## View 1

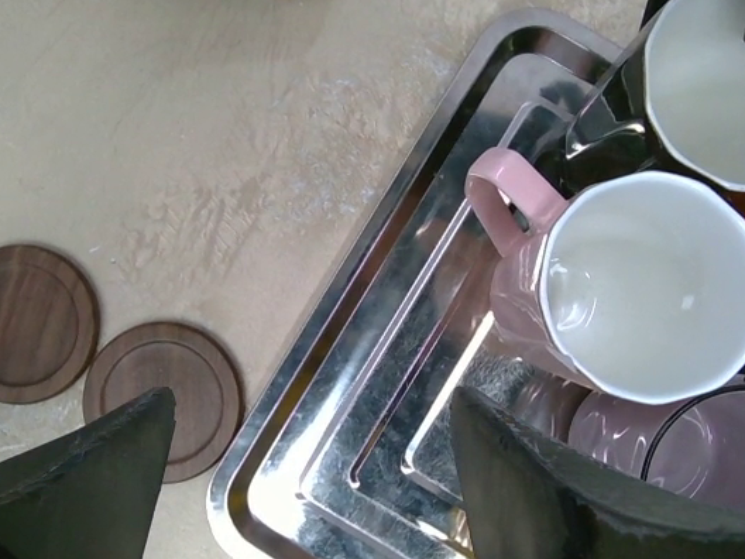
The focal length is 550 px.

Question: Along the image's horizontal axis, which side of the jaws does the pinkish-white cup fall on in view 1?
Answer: right

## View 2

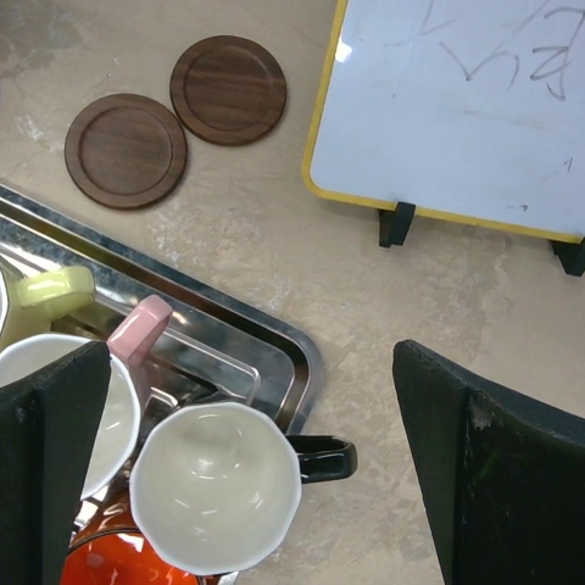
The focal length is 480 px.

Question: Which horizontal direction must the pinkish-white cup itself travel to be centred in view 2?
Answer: right

